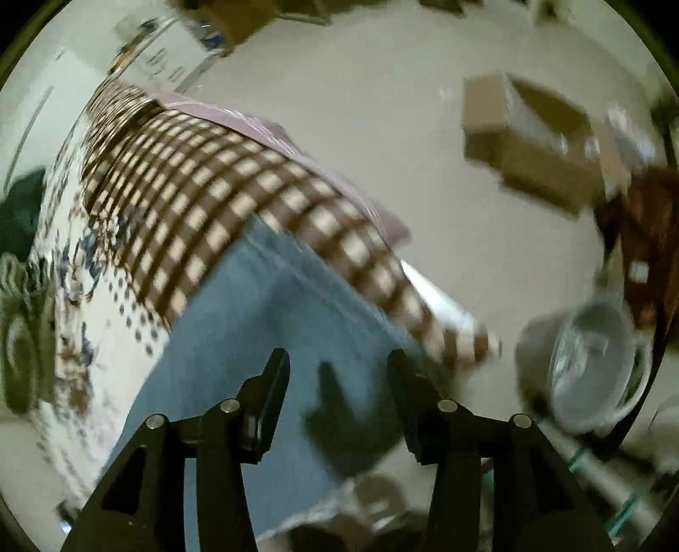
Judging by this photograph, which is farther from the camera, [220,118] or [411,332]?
[220,118]

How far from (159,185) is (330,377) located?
28.9cm

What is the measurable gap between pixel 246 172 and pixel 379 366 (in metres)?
0.218

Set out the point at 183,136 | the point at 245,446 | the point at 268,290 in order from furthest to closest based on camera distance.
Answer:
the point at 183,136, the point at 268,290, the point at 245,446

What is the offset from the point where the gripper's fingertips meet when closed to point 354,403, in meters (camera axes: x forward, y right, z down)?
(0.050, 0.011, 0.047)

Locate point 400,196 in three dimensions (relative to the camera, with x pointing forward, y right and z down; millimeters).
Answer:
(707, 179, -266)

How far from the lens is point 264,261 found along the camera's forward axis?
0.616ft

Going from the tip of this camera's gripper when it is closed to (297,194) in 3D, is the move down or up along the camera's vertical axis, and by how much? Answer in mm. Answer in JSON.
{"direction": "up", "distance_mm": 122}

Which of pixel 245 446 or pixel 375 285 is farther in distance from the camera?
pixel 375 285

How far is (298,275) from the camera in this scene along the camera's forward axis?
0.621 feet

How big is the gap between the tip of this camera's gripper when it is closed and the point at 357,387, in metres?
0.064

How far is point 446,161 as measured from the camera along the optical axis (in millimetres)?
684

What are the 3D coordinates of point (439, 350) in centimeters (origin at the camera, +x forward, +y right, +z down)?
(21.4, 8.9, 5.4)

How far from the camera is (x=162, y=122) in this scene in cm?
27.7

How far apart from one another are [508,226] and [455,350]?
2.030 feet

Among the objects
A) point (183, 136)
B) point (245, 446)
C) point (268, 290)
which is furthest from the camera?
point (183, 136)

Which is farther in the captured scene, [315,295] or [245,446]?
[315,295]

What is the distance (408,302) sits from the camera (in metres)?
0.220

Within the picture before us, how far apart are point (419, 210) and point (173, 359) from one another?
68.6 cm

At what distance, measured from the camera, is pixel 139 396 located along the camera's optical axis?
22.4cm

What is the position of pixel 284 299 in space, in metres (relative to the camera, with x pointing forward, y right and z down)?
(0.187, -0.039, 0.007)

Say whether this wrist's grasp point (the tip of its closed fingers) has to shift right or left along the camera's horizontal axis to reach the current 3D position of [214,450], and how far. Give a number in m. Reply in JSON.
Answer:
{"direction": "left", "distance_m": 0.034}

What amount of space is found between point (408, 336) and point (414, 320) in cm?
2.8

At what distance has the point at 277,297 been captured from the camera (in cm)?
18.6

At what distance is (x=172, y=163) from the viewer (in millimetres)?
249

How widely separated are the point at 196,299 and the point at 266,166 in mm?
146

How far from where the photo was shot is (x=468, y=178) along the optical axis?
2.195ft
